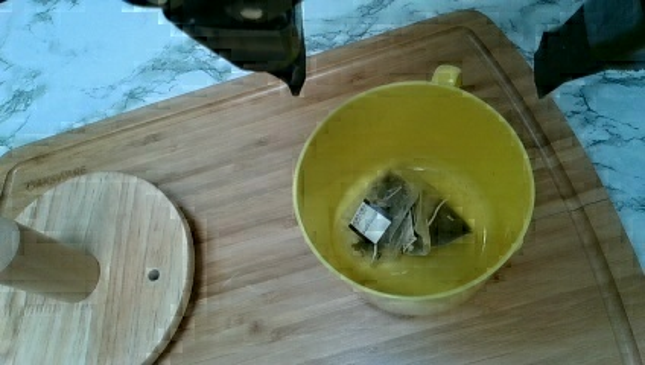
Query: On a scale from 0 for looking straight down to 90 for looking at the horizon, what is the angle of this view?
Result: about 27°
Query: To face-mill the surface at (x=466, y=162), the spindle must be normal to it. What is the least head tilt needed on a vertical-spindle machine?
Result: about 83°
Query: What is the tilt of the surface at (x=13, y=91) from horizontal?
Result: about 0°
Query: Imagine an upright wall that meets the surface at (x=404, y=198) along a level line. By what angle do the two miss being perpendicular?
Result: about 2°
